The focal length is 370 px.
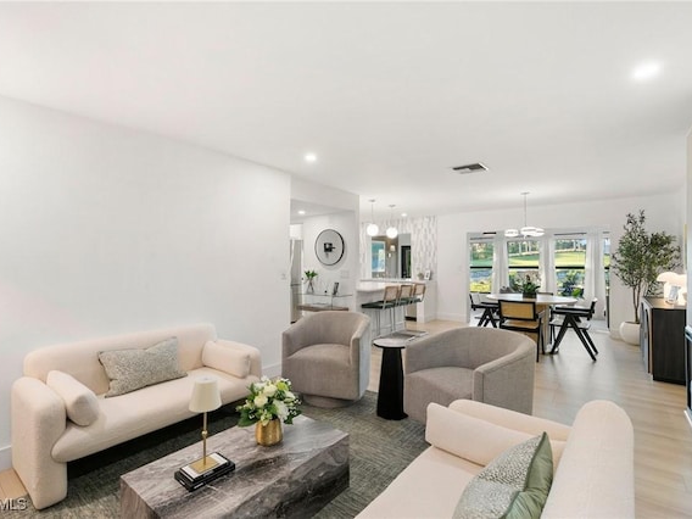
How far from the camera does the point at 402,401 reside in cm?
322

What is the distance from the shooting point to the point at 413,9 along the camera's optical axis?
1.68 m

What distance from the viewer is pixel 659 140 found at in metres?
3.55

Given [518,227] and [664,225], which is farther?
[518,227]

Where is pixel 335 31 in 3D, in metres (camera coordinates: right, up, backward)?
(-0.05, 1.13, -1.83)

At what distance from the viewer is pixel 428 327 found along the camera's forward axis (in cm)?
776

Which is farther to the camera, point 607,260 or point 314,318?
point 607,260

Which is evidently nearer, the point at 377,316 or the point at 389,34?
the point at 389,34

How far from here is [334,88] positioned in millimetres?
2421

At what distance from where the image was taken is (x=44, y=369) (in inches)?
96.6

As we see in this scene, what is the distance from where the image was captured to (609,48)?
2.02 meters

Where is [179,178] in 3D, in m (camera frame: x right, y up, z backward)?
(-1.57, 0.76, -3.44)

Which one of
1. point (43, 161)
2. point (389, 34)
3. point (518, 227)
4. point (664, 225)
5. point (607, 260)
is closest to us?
point (389, 34)

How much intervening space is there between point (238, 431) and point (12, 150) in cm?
245

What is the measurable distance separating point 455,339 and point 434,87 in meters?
1.98

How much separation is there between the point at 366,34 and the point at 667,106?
2429 millimetres

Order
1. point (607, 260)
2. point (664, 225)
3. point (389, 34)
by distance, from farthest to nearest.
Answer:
1. point (607, 260)
2. point (664, 225)
3. point (389, 34)

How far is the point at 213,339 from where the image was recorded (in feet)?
11.5

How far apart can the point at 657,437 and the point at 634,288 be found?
3.91 metres

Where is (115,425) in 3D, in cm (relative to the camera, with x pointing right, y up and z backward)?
(-143, -103, -223)

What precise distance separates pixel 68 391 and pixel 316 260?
4.99 metres

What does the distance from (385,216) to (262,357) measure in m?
5.42

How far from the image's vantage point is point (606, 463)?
1.05 m
